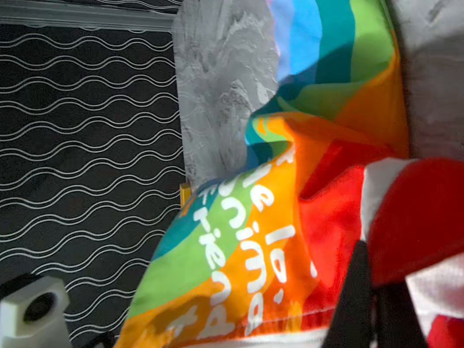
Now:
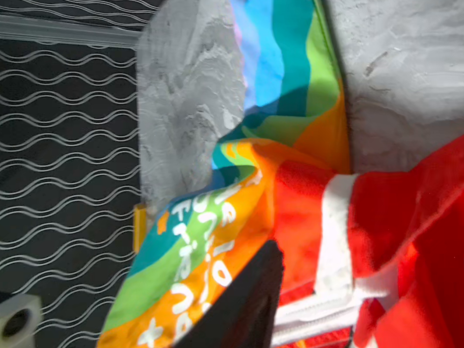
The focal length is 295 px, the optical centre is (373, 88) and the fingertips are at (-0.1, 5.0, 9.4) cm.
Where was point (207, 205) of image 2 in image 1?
[234, 188]
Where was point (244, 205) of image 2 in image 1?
[281, 187]
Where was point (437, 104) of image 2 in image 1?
out of view
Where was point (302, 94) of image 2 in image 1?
[345, 54]
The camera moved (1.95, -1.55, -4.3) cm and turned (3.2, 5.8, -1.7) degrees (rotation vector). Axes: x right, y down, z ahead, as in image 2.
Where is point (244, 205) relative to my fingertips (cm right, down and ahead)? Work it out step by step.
Match in image 1: (281, 187)
Lens distortion: small
With the camera's turn undone = (281, 187) rotated by (-3.2, -5.8, 1.7) degrees = (241, 207)
Parallax in x = 241 - 244 = -3 px, too small to triangulate
Depth ≈ 20.8 cm
Right of the camera ≈ -9.1 cm
Down from the camera ≈ 7.7 cm
Offset = (right, down, depth) - fingertips = (-9.1, 7.7, 20.8) - (-0.1, 5.0, 9.4) = (-9.0, 2.7, 11.4) cm
Between the fingers? no
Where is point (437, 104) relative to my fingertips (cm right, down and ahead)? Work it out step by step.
Match in image 1: out of view, so can't triangulate
Depth ≈ 16.7 cm
Right of the camera = (x - centre x) × depth / focal length = (437 - 373) × 16.7 / 295 = 3.6 cm
Down from the camera = (y - centre y) × depth / focal length = (104 - 88) × 16.7 / 295 = 0.9 cm
Offset = (right, down, depth) - fingertips = (3.6, 0.9, 16.7) - (-0.1, 5.0, 9.4) = (3.7, -4.1, 7.3) cm
Between the fingers? no
